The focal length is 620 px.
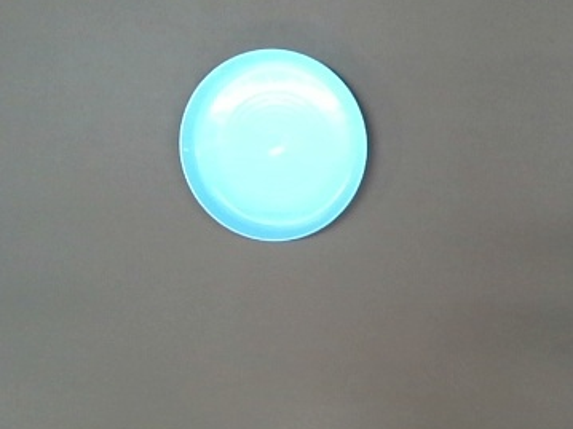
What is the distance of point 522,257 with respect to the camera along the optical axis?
591 mm

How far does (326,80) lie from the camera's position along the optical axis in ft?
1.967

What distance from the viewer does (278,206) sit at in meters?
0.632

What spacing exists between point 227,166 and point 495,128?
0.880 feet

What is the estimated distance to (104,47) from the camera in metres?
0.656

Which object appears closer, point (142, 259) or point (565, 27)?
point (565, 27)

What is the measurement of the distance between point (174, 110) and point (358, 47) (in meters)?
0.195

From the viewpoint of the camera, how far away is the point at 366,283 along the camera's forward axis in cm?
62.7

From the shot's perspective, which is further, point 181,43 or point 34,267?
point 34,267

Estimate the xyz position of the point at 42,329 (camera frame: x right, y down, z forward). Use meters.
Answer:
(-0.261, 0.125, 0.706)

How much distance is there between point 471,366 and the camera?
2.012 ft

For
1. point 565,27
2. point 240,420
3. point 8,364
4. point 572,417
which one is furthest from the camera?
point 8,364

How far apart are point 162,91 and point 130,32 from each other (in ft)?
0.214

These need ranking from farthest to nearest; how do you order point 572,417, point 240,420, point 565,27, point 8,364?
point 8,364 > point 240,420 > point 572,417 > point 565,27

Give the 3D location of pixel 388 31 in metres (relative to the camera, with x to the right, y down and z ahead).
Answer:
(0.099, -0.177, 0.595)

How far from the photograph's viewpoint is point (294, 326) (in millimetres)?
647

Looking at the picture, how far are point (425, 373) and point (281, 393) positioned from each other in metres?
0.154

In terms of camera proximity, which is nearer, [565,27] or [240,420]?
[565,27]

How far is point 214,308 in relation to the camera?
0.663m

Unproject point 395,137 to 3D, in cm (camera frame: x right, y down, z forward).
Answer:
(10.7, -7.5, 60.5)

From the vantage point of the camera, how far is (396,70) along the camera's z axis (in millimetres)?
597

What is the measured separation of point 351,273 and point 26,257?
34.9 cm

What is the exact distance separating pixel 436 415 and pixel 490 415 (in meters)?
0.057
